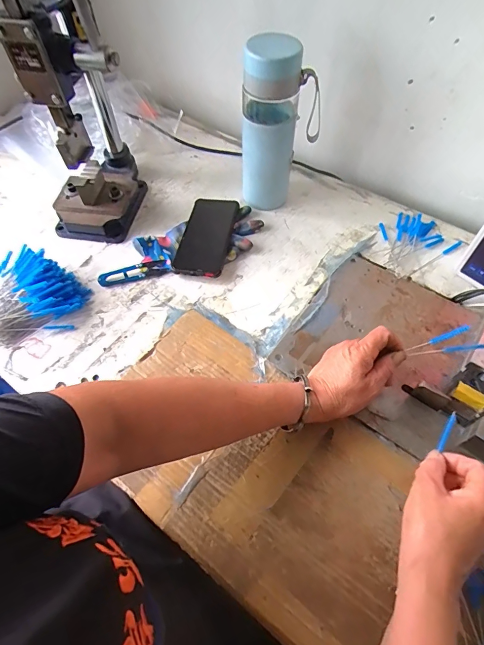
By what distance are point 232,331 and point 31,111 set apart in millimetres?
542

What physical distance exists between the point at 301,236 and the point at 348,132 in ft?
0.728

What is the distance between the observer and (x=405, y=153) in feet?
2.042

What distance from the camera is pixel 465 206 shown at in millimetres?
638

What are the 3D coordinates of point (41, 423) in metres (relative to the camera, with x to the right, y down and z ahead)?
(-0.133, 0.067, 0.250)

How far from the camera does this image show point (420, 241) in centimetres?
58.5

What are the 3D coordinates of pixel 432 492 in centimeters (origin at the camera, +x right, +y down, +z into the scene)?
(16.7, 14.8, 32.8)

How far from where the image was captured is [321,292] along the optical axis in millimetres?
533

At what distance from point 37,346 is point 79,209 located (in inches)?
8.92

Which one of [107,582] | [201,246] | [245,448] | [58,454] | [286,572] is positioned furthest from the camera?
[201,246]

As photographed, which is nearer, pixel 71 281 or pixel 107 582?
pixel 107 582

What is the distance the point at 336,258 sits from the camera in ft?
1.876

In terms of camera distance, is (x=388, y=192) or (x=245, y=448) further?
(x=388, y=192)

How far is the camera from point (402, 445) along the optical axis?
0.416 metres

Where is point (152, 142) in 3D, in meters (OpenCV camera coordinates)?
(-0.173, -0.348, 0.727)

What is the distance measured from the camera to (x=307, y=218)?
0.622 meters

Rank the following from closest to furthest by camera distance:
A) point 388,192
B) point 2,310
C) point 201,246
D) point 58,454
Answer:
point 58,454 < point 2,310 < point 201,246 < point 388,192

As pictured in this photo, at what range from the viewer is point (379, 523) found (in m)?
0.381

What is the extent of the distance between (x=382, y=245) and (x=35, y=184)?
58.7 centimetres

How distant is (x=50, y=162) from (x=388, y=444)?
2.302 ft

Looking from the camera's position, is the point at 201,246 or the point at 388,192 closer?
the point at 201,246

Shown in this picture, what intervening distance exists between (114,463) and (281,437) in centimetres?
19.4

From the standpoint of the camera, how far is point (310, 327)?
0.499 metres
